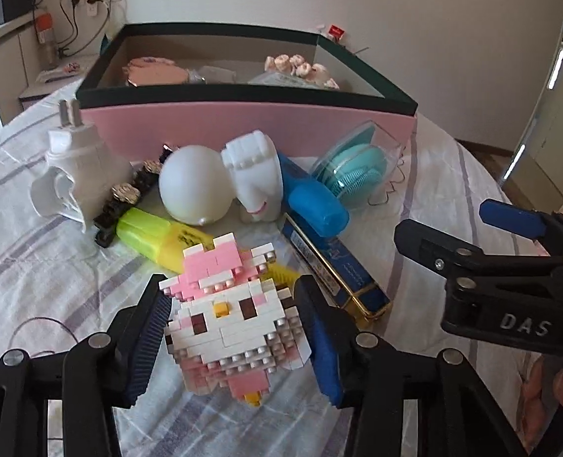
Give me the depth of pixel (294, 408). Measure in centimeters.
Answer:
~11.3 centimeters
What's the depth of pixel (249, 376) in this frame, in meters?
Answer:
~0.082 meters
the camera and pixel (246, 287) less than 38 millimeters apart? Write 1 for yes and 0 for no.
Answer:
0
